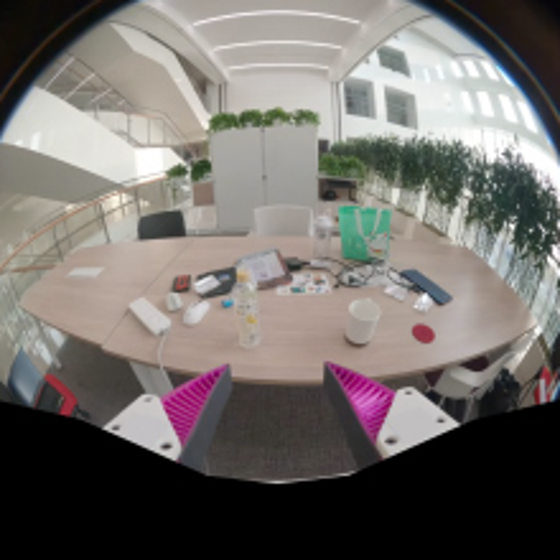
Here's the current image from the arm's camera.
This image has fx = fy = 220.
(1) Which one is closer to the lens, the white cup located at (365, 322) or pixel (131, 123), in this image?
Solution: white cup located at (365, 322)
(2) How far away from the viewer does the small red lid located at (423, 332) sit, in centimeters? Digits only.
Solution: 61.1
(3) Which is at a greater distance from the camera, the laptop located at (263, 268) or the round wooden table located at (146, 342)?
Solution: laptop
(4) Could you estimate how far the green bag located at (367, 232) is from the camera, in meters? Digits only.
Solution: 0.967
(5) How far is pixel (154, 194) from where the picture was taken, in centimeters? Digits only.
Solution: 434.1
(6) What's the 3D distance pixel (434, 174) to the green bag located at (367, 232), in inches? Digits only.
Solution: 108.4
